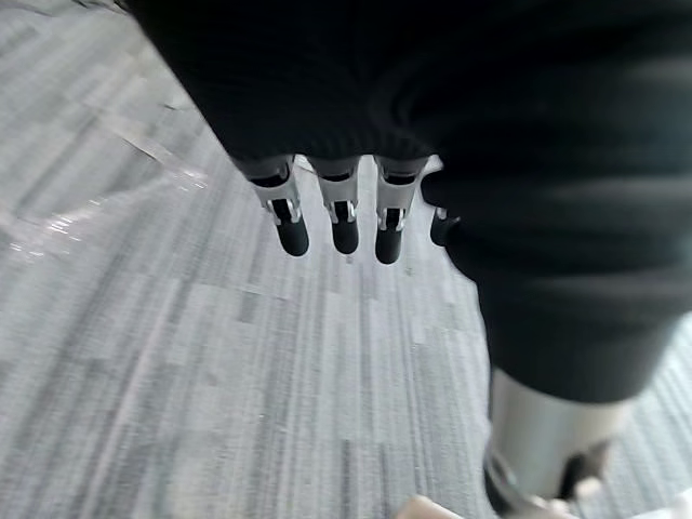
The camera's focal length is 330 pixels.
<question>Which one is more in the foreground, the surface at [270, 235] or the surface at [480, 242]?</question>
<answer>the surface at [480, 242]</answer>
<question>Now determine: the surface at [662, 218] or the surface at [553, 438], which is farther from the camera?</question>
<answer>the surface at [553, 438]</answer>
<question>Depth to the surface at [200, 314], please.</question>
<answer>58.8 cm</answer>
<question>I'd like the distance from the camera to the surface at [608, 441].</question>
<answer>7.8 cm</answer>
<question>How far is the surface at [270, 235] to the surface at [480, 242]?</question>
<answer>69.6 cm</answer>
<question>Check: the surface at [296, 17] nearer than 10 cm to camera? Return a boolean.</question>
<answer>true</answer>
